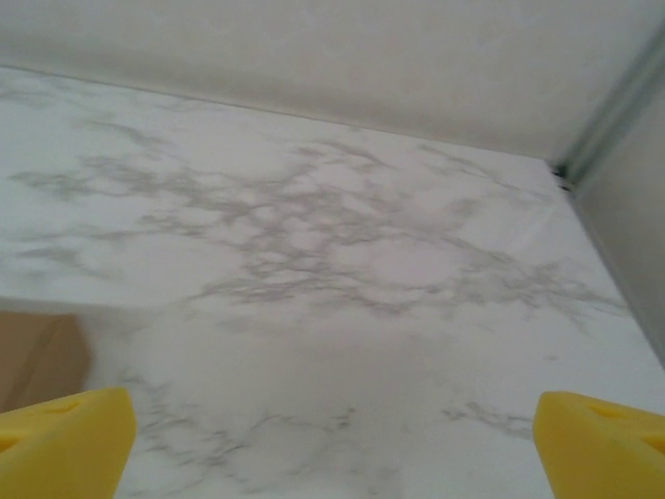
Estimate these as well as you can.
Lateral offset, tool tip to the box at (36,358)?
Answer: left 14.8 centimeters
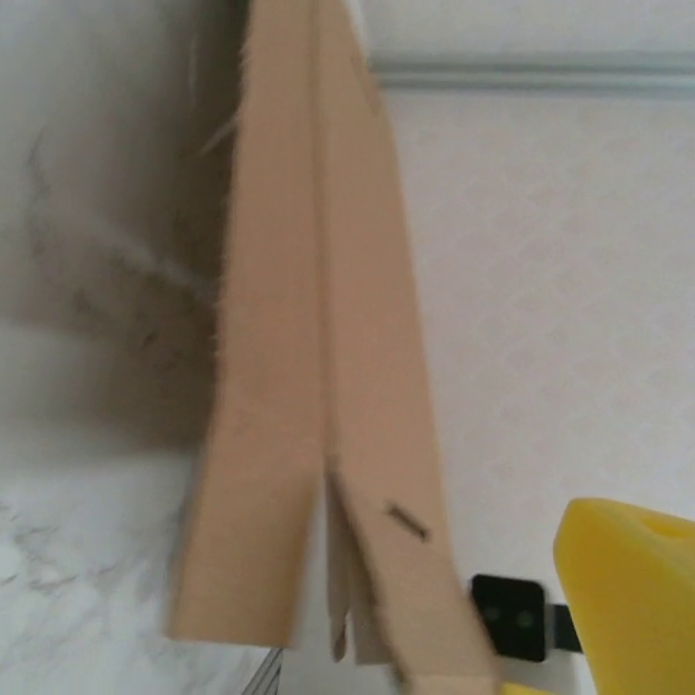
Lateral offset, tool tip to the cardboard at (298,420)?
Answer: right 0.6 centimeters
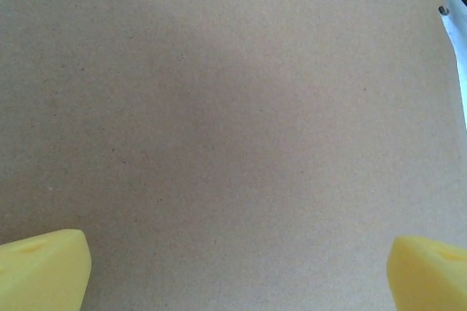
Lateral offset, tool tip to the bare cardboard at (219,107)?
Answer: left 0.8 centimeters
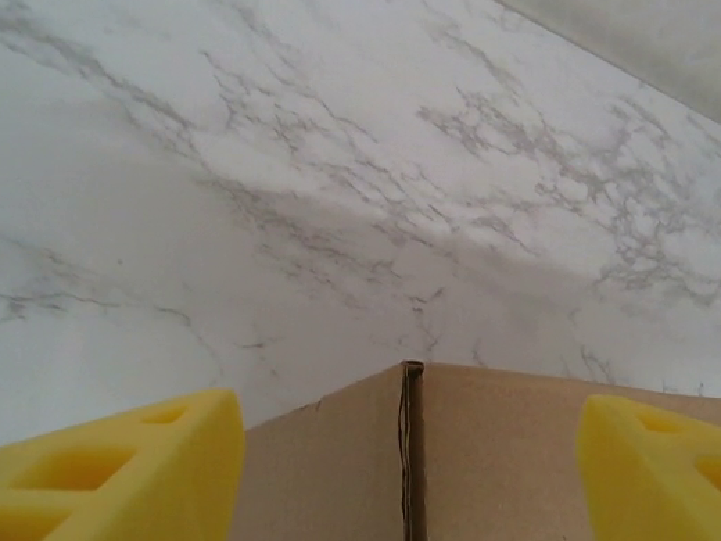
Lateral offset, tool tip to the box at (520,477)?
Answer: right 2.7 centimeters
